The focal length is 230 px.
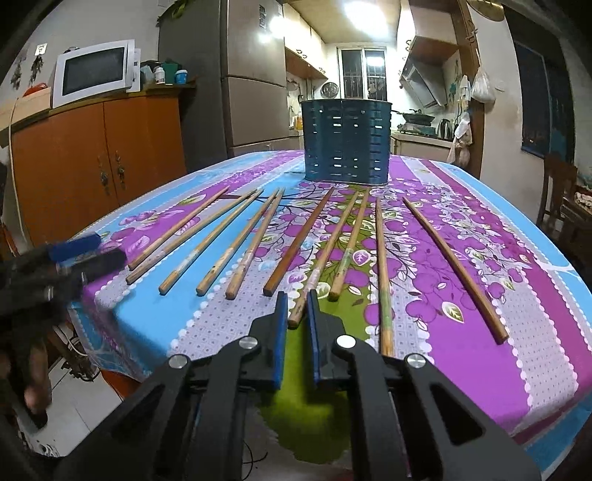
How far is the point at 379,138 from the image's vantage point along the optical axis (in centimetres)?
30.5

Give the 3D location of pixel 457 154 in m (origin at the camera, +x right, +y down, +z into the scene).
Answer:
(1.099, -0.623, 1.179)

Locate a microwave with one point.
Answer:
(94, 72)

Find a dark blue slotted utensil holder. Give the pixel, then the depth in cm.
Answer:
(346, 142), 32.2 cm

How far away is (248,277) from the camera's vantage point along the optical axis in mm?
159

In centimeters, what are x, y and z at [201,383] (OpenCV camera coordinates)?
(-3.3, 4.7, 6.2)

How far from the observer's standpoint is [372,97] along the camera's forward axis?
289.6 centimetres

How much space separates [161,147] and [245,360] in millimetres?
1063

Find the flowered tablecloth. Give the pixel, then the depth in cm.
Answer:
(462, 259), 15.9 cm

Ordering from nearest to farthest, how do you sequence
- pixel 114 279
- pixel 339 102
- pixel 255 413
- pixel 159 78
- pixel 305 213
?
pixel 255 413, pixel 114 279, pixel 305 213, pixel 339 102, pixel 159 78

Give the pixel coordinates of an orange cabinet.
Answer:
(96,162)

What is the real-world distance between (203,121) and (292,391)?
3.823 ft

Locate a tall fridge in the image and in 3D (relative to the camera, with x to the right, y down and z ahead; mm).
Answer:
(244, 77), at (-253, -799, 846)

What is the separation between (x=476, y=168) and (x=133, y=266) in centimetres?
170.2

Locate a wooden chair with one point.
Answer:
[558, 192]

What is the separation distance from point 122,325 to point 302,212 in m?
0.210

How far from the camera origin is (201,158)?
1031 millimetres

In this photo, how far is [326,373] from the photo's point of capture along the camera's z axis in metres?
0.067

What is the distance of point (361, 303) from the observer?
5.14 inches

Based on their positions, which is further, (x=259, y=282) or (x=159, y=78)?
(x=159, y=78)

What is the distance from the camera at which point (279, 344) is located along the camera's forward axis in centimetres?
8.0

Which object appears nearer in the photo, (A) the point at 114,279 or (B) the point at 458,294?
(B) the point at 458,294

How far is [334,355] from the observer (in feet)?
0.246
